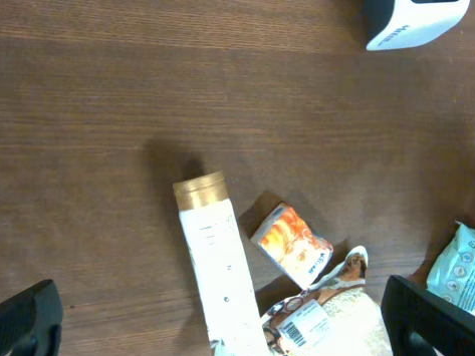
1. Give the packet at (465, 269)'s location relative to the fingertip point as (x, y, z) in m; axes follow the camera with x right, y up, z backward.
(0.281, -0.069, -0.279)
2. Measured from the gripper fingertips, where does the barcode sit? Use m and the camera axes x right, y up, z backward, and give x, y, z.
(0.067, -0.114, -0.225)
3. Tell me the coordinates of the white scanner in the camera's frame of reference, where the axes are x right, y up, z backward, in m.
(0.182, 0.155, -0.317)
